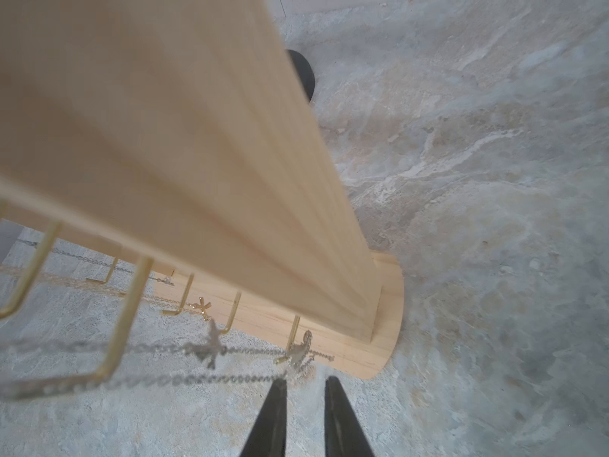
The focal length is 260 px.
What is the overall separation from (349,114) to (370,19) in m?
0.130

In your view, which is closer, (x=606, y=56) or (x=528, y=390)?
(x=528, y=390)

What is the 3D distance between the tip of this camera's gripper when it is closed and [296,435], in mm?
130

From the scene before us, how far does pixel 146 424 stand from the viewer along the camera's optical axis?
0.234m

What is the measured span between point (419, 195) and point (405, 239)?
0.127 ft

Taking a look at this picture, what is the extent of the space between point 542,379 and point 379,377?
96 millimetres

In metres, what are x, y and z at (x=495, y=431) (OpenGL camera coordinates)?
(0.116, -0.115, -0.149)

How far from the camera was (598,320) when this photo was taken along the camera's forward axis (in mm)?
152

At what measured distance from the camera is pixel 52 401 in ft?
0.944

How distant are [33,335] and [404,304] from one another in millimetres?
480

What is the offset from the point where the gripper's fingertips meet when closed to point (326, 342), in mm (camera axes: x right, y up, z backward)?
(17, -29, -105)

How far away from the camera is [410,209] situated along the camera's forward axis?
0.217 metres

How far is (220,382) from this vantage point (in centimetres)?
22.3

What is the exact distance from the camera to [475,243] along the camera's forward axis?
0.623 ft

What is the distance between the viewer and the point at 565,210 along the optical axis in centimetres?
17.8

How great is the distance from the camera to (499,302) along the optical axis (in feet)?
0.564

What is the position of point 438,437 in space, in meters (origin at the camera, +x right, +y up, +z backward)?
(0.086, -0.124, -0.157)

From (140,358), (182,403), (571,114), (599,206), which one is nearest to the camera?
(599,206)

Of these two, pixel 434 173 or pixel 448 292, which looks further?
pixel 434 173

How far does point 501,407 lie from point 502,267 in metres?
0.083

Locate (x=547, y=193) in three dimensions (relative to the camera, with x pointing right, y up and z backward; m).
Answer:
(0.175, 0.023, -0.185)

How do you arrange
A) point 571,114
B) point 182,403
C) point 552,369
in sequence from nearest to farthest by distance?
1. point 552,369
2. point 571,114
3. point 182,403

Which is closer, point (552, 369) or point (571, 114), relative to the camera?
point (552, 369)

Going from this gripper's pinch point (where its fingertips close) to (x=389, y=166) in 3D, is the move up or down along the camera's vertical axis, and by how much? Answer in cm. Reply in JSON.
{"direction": "up", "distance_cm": 10.8}

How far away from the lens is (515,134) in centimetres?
20.9

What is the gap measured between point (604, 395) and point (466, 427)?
7.5 centimetres

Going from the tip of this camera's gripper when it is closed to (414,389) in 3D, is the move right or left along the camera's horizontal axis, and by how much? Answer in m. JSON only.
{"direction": "right", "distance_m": 0.075}
